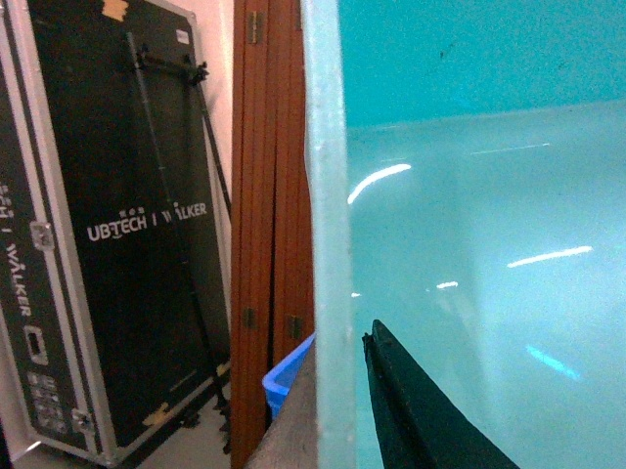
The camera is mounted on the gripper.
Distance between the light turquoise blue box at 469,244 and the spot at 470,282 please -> Estimated: 0.6 inches.
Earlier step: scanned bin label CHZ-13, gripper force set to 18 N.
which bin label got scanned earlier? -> The scanned bin label was CHZ-13.
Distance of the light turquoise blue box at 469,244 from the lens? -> 5.9 inches from the camera.
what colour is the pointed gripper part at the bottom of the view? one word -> Black
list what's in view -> A large case with metal edges, a reddish-brown hinged panel, a big shiny turquoise surface up close, a bit of something blue behind it, and a pointed gripper part.
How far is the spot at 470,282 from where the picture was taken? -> About 5.9 inches from the camera.
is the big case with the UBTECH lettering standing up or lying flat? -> Standing upright
